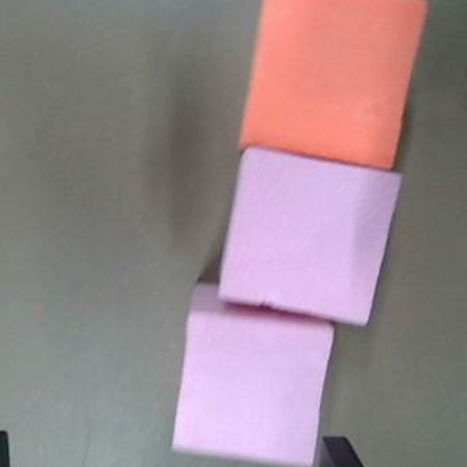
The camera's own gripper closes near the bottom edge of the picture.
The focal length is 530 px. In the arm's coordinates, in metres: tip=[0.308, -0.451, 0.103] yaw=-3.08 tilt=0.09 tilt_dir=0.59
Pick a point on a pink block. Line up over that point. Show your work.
Pink block: at (311, 218)
Where the gripper would land: (183, 400)
Offset right in the image: about 0.051 m
Offset up in the image: about 0.074 m
Image right, in the arm's axes = (cos(yaw), sin(yaw)) = (cos(-3.08), sin(-3.08)) = (-0.998, -0.062)
Image up, in the arm's axes = (-sin(yaw), cos(yaw)) = (0.062, -0.998)
Move = offset right * image right + offset up * image up = 0.051 * (-0.998, -0.062) + 0.074 * (0.062, -0.998) = (-0.046, -0.077) m
New position = tip + move = (0.308, -0.451) + (-0.046, -0.077) = (0.262, -0.528) m
Distance to move = sqrt((-0.046)^2 + (-0.077)^2) = 0.090 m
Lined up before moving (within 0.02 m)? 0.090 >= 0.02, so no
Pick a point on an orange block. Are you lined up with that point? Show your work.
Orange block: at (335, 46)
Where the gripper would land: (183, 400)
Offset right in the image: about 0.059 m
Offset up in the image: about 0.136 m
Image right, in the arm's axes = (cos(yaw), sin(yaw)) = (cos(-3.08), sin(-3.08)) = (-0.998, -0.062)
Image up, in the arm's axes = (-sin(yaw), cos(yaw)) = (0.062, -0.998)
Move = offset right * image right + offset up * image up = 0.059 * (-0.998, -0.062) + 0.136 * (0.062, -0.998) = (-0.050, -0.139) m
New position = tip + move = (0.308, -0.451) + (-0.050, -0.139) = (0.258, -0.590) m
Distance to move = sqrt((-0.050)^2 + (-0.139)^2) = 0.148 m
Lined up (within 0.02 m)? 0.148 >= 0.02, so no
